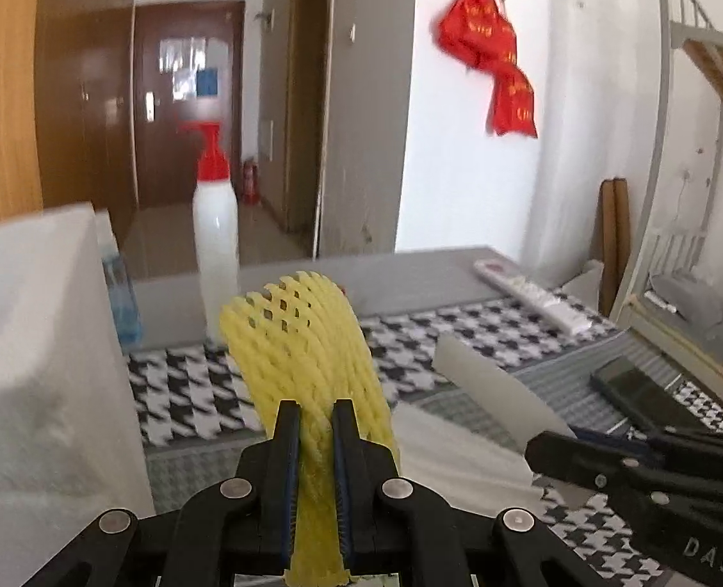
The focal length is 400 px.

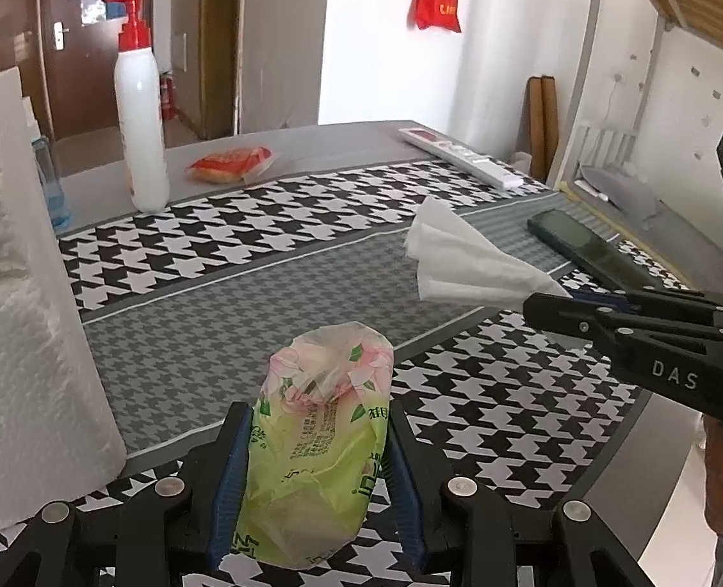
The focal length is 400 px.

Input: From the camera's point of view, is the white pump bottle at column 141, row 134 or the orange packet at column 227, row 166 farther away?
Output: The orange packet
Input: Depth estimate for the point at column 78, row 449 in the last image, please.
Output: 11.0 centimetres
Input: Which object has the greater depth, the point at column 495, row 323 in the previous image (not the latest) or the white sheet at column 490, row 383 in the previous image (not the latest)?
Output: The point at column 495, row 323 in the previous image (not the latest)
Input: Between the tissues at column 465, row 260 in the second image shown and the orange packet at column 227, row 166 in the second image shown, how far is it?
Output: 26.5 centimetres
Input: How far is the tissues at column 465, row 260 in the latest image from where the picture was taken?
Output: 19.7 centimetres
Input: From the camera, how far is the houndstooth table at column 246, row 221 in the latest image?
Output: 31.4 centimetres
